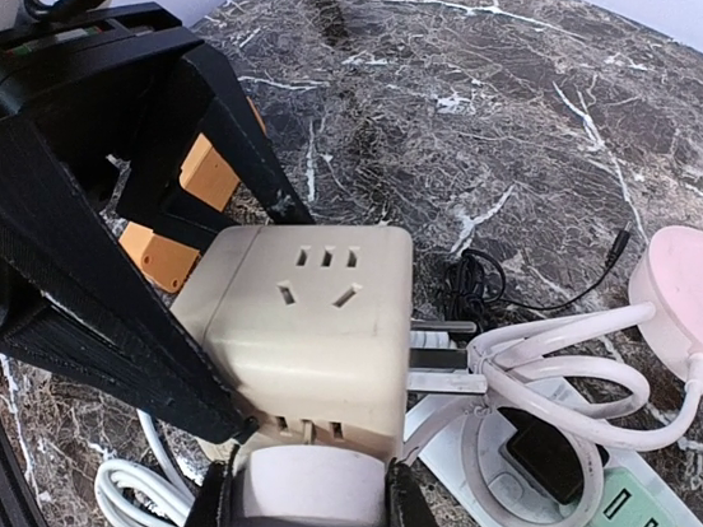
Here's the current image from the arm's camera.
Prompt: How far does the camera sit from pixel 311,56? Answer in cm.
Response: 40.4cm, roughly.

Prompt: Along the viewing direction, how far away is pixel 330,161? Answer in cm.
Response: Depth: 32.9cm.

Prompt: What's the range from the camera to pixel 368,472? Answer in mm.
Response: Maybe 78mm.

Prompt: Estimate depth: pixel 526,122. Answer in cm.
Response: It's roughly 31.0cm from the lens.

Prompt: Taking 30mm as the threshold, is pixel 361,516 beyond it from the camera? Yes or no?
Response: yes

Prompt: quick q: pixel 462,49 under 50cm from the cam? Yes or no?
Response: yes

